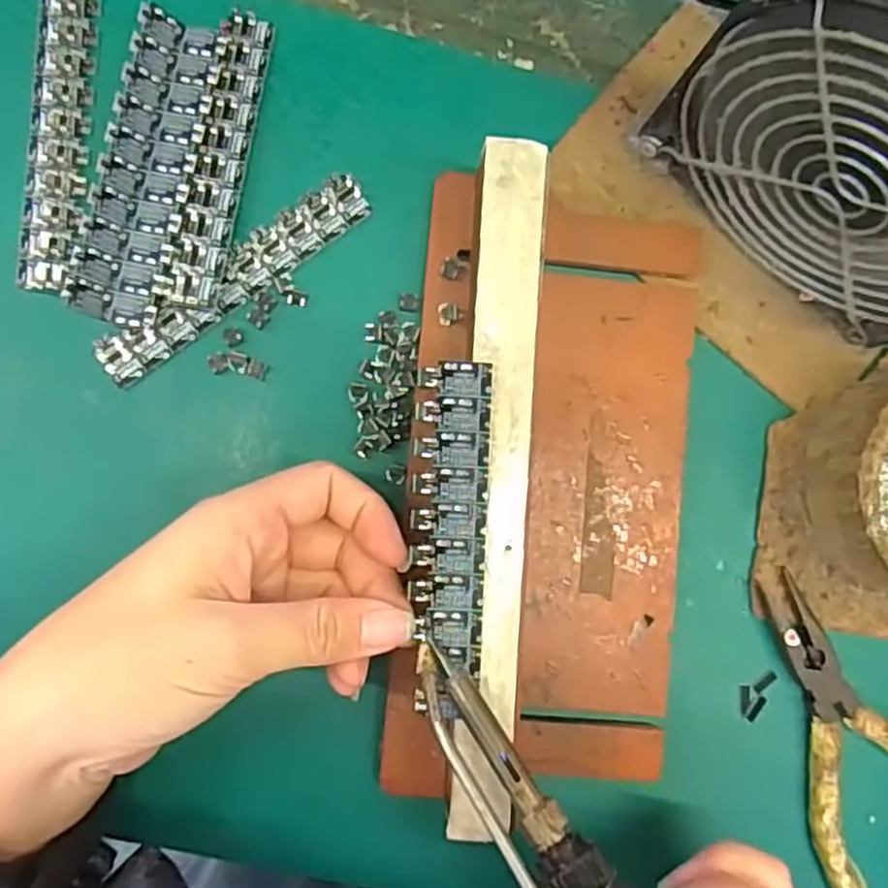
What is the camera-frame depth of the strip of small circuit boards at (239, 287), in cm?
27.3
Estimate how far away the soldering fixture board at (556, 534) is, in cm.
26.2
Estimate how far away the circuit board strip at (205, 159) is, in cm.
27.4
